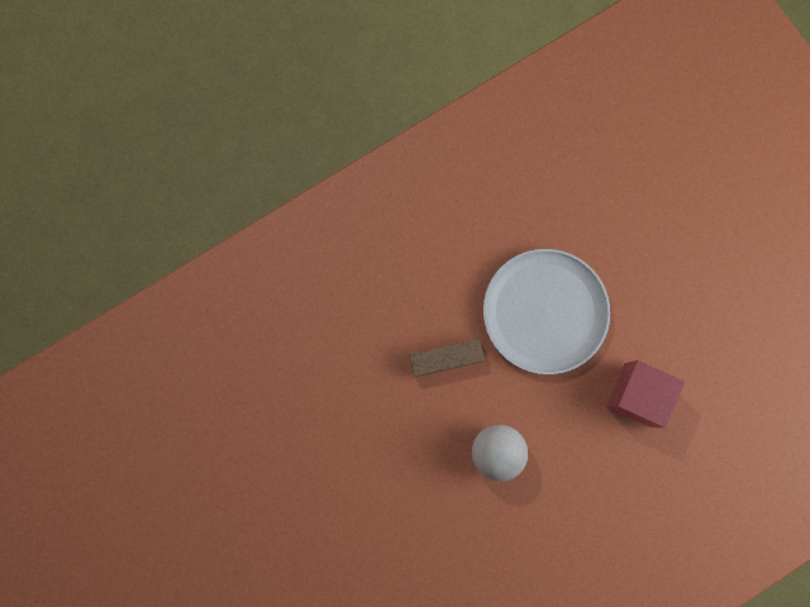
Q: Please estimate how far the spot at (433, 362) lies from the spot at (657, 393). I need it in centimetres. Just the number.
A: 22.7
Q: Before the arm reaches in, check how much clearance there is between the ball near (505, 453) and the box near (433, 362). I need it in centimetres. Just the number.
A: 6.7
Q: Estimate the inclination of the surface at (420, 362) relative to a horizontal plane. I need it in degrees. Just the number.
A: 0
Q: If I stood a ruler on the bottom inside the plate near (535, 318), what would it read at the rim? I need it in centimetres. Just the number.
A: 1.0
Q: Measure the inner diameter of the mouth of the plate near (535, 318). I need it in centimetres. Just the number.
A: 12.9
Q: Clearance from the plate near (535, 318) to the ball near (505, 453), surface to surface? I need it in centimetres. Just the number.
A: 6.3
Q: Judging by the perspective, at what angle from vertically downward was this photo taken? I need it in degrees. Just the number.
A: 8
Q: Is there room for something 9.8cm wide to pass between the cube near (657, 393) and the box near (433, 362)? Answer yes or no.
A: yes
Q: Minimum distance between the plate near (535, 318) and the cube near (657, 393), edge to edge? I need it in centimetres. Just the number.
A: 3.3
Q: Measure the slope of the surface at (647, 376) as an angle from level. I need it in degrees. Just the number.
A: 0
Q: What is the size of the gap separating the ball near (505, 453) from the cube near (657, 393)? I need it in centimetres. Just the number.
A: 9.7
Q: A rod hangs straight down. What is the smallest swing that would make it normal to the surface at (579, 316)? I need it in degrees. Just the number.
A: 0
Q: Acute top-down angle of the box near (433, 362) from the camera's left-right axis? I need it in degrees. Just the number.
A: 13
